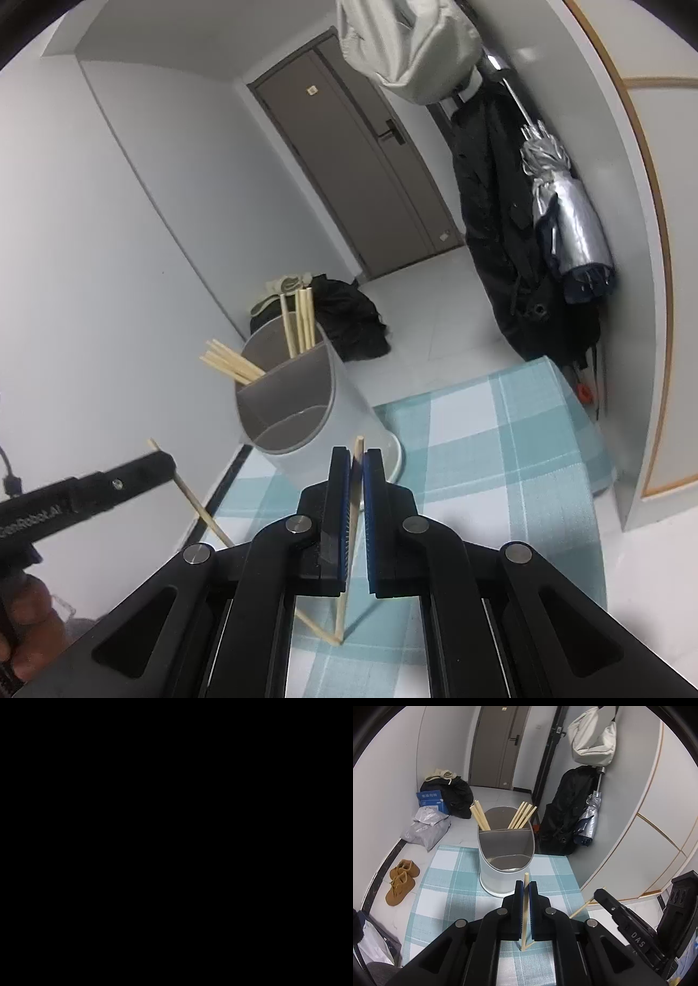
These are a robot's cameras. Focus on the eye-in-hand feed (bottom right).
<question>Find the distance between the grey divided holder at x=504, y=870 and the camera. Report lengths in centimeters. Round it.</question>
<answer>roughly 24 cm</answer>
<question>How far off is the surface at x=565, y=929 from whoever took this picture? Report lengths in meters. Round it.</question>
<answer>roughly 0.06 m</answer>
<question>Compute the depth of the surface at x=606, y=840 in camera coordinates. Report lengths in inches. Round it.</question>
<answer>roughly 16 in</answer>
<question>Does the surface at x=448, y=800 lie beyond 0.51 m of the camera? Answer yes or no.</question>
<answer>yes</answer>
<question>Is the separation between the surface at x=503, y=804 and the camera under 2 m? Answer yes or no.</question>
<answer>yes</answer>
